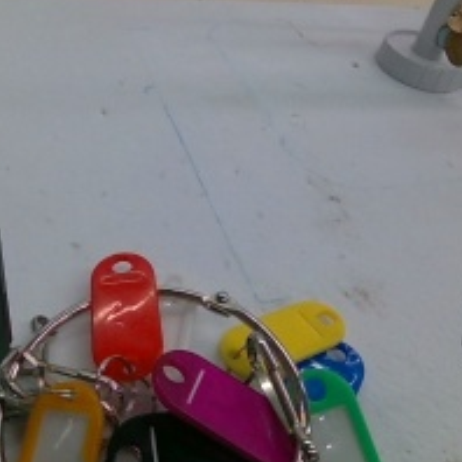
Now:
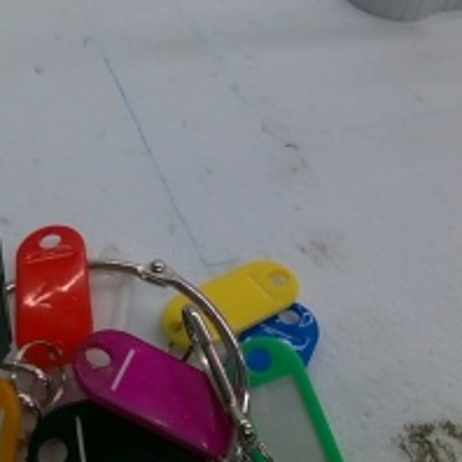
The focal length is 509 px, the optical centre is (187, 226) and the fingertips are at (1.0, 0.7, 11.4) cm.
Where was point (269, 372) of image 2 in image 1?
[324, 401]
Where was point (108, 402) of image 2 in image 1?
[185, 415]
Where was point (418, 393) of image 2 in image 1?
[456, 436]
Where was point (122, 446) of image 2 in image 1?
[192, 458]
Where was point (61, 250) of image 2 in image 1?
[133, 276]
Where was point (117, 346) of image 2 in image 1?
[190, 365]
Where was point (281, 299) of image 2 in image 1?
[329, 338]
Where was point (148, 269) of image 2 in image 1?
[213, 299]
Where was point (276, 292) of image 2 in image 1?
[324, 331]
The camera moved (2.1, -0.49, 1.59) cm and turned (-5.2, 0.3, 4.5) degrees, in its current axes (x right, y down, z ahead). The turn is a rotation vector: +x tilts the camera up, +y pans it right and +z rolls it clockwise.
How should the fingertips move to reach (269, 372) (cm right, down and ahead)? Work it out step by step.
Match in image 1: (324, 401)
Lens distortion: small
With the camera's turn undone = (324, 401) rotated by (5.2, -0.3, -4.5) degrees = (329, 340)
Parallax in x = 329 - 269 = 60 px
Pixels from centre = 329 - 187 = 142 px
Depth = (focal length * move right - pixels from centre * move ahead) / parallax = (509 * 2.1 - 142 * 1.59) / 60 = (1068.9 - 225.78) / 60 = 843.12 / 60 = 14.1 cm
Right of the camera = (x - centre x) * depth / focal length = (269 - 187) * 14.1 / 509 = 2.3 cm
Down from the camera = (y - centre y) * depth / focal length = (372 - 226) * 14.1 / 509 = 4.0 cm
From the fingertips = (right, down, depth) - fingertips = (2.3, 4.0, 14.1) - (1.0, 0.7, 11.4) = (1.3, 3.3, 2.7) cm
Between the fingers? no
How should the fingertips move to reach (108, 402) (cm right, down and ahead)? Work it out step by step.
Match in image 1: (185, 415)
Lens distortion: small
With the camera's turn undone = (185, 415) rotated by (5.2, -0.3, -4.5) degrees = (195, 364)
Parallax in x = 195 - 108 = 87 px
Pixels from centre = 195 - 187 = 8 px
Depth = (focal length * move right - pixels from centre * move ahead) / parallax = (509 * 2.1 - 8 * 1.59) / 87 = (1068.9 - 12.72) / 87 = 1056.18 / 87 = 12.1 cm
Right of the camera = (x - centre x) * depth / focal length = (108 - 187) * 12.1 / 509 = -1.9 cm
Down from the camera = (y - centre y) * depth / focal length = (402 - 226) * 12.1 / 509 = 4.2 cm
From the fingertips = (right, down, depth) - fingertips = (-1.9, 4.2, 12.1) - (1.0, 0.7, 11.4) = (-2.9, 3.5, 0.7) cm
Between the fingers? no
